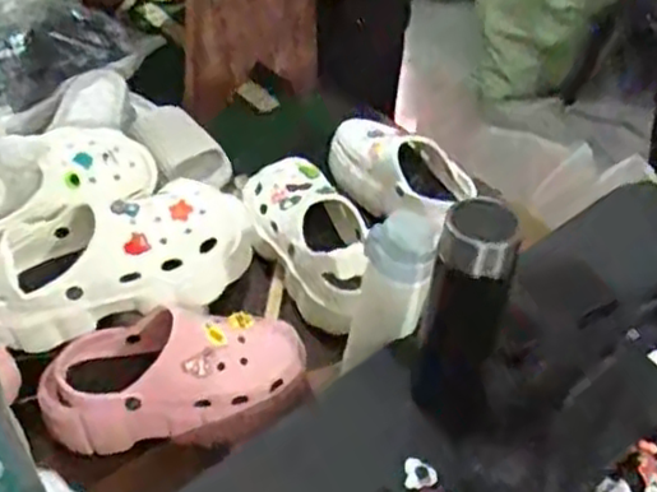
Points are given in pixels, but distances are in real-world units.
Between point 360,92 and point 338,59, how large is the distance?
0.112 m

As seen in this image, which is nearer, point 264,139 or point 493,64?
point 264,139

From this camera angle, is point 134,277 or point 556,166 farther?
point 556,166

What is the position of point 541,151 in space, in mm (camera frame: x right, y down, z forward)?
(392, -175, 1531)

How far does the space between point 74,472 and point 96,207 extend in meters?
0.260

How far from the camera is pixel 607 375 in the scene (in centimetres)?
72.8

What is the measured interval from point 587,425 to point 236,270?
1.199ft

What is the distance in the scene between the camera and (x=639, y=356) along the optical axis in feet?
2.448

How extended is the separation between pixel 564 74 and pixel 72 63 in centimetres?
177.2

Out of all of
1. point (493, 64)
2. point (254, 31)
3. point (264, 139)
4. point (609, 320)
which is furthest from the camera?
point (493, 64)

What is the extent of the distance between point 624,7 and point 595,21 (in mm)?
87

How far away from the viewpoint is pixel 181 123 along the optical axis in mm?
1111

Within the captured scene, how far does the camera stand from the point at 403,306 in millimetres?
794

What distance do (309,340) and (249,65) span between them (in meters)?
0.471

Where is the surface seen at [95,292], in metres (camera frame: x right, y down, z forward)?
(-0.221, 0.044, 0.790)

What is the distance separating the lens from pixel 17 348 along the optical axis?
794mm

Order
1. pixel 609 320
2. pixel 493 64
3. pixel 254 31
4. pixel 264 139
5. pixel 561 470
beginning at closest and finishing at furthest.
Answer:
pixel 561 470
pixel 609 320
pixel 254 31
pixel 264 139
pixel 493 64

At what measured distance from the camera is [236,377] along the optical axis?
2.648 ft

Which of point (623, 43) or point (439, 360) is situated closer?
point (439, 360)

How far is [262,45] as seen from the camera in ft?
3.980

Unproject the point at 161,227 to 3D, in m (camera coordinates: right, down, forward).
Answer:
(-0.165, -0.018, 0.826)

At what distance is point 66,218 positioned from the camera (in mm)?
839

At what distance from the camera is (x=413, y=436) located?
715mm
